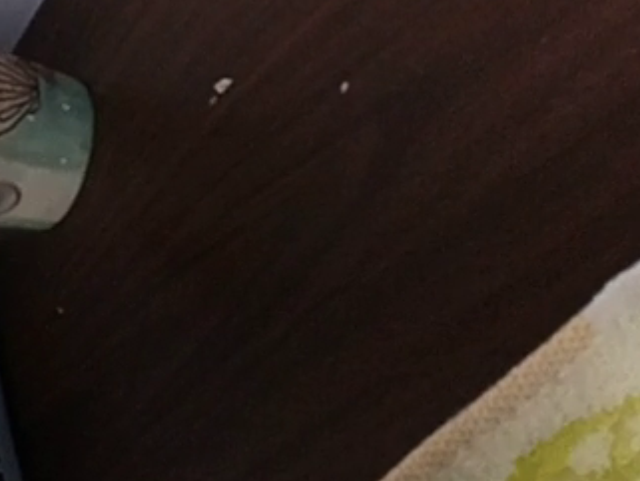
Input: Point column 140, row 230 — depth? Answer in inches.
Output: 9.7 in
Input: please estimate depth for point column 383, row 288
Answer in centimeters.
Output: 17.0 cm
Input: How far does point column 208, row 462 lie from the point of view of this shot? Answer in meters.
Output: 0.204 m
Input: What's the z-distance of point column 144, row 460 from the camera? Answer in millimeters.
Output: 225 mm
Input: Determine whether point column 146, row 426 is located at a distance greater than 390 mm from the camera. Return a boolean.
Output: false
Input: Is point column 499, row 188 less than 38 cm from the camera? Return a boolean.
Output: true
